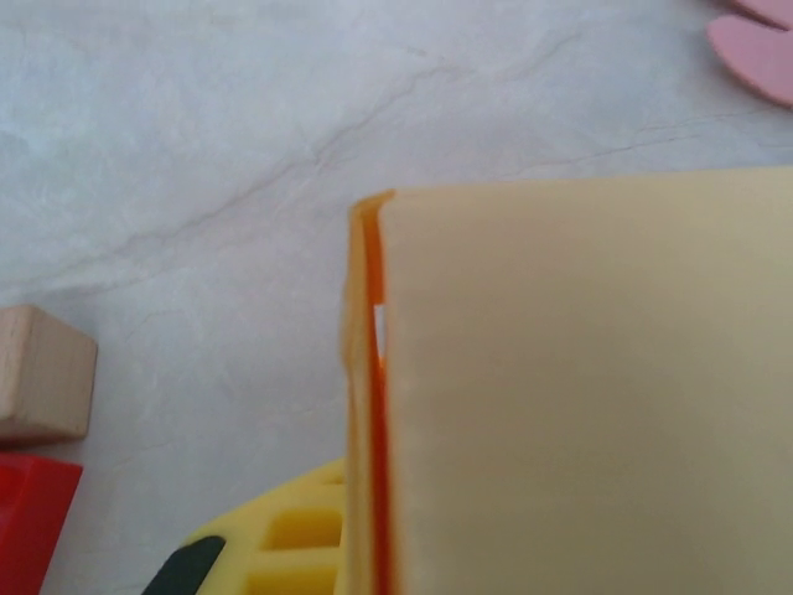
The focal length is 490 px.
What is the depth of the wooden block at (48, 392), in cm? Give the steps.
Physical size ≈ 3.4 cm
Edges: (48, 314), (48, 441)
Apparent size = 441 - 314 = 127 px
Distance = focal length × physical size / apparent size = 490 × 3.4 / 127 = 13.1 cm
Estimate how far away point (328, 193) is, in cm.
17.2
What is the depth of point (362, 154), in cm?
17.9
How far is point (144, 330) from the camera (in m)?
0.152
